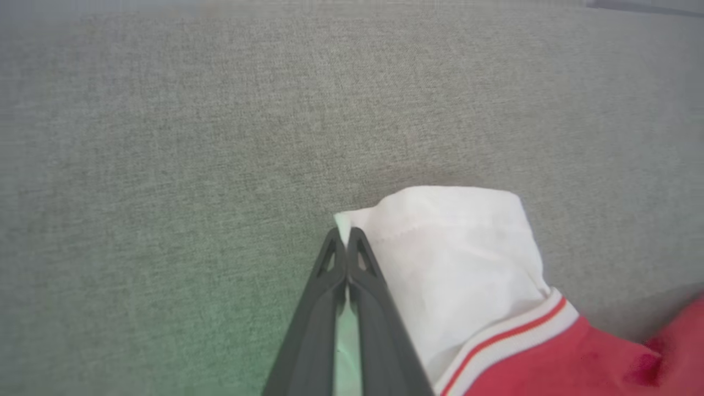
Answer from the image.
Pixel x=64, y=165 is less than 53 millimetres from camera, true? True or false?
false
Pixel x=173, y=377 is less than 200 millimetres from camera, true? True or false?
true
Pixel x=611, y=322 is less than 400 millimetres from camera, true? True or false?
true
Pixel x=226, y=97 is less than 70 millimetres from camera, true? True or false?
false
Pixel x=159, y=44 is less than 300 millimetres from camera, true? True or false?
true
